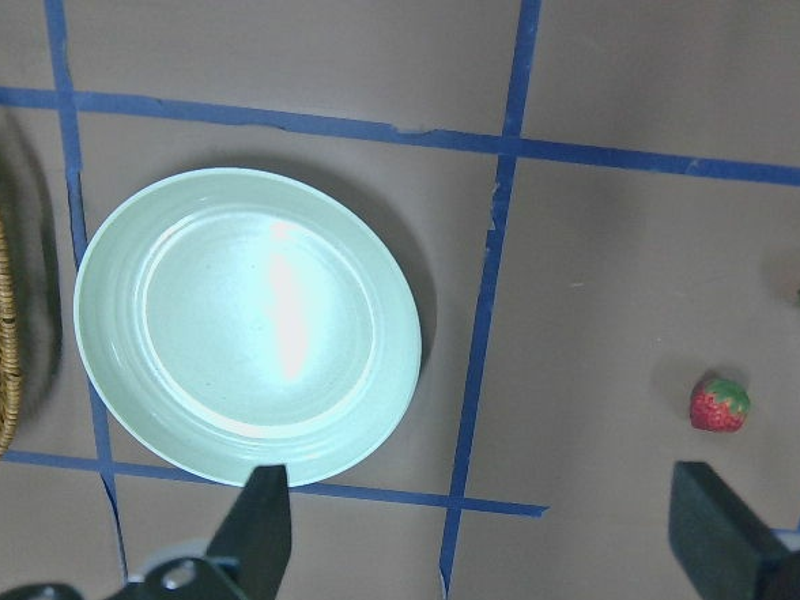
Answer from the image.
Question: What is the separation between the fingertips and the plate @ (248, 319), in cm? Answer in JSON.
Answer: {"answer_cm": 25.1}

